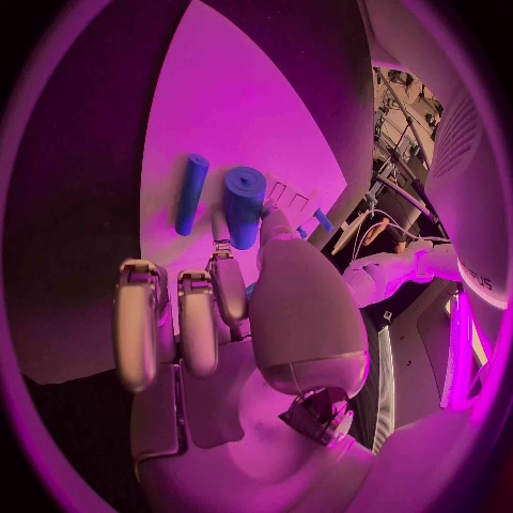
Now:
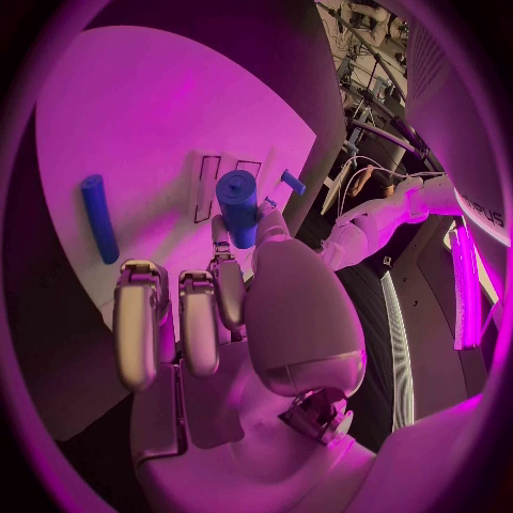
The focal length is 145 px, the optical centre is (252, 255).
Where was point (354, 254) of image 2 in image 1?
[362, 298]
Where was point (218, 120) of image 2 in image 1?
[289, 155]
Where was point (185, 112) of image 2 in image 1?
[272, 141]
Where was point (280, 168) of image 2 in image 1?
[315, 205]
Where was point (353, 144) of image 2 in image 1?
[373, 195]
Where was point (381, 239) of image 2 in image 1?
[387, 291]
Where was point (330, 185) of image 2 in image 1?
[345, 228]
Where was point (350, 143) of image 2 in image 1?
[370, 194]
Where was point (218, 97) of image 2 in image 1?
[294, 139]
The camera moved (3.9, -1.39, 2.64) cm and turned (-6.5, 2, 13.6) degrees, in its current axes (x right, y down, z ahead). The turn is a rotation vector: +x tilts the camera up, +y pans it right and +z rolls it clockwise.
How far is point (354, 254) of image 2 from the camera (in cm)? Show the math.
Same point in image 1: (362, 298)
Lens distortion: too large to triangulate
Depth by eye ≈ 29.4 cm
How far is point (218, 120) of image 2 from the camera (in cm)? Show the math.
Same point in image 1: (289, 155)
Lens distortion: too large to triangulate
Depth by eye ≈ 9.8 cm
